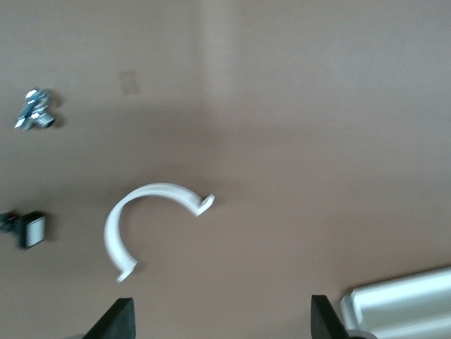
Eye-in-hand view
[request] What's the z-distance of the white curved strip @ x=144, y=190 from the camera?
A. 27.1 cm
B. 43.7 cm
[reply] B
[request] What's the left-right separation from the fingertips to the white curved strip @ x=144, y=190?
A. 13.4 cm right
B. 13.4 cm left
[reply] B
[request] Gripper vs the white curved strip @ x=144, y=190 in the camera picture: move up or move down to point straight at it?
A. down
B. up
[reply] B
